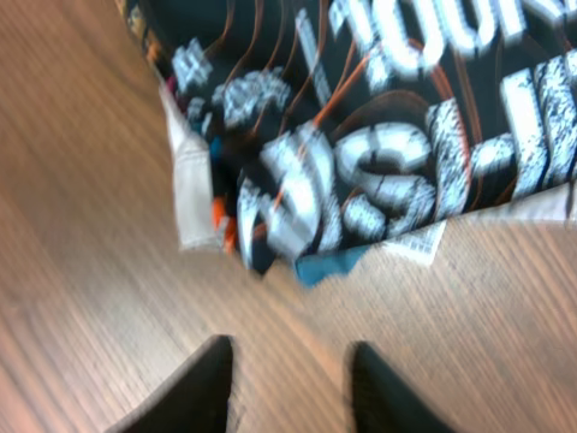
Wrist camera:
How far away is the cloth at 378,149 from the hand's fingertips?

3.2in

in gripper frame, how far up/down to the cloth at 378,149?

up: 1.2in

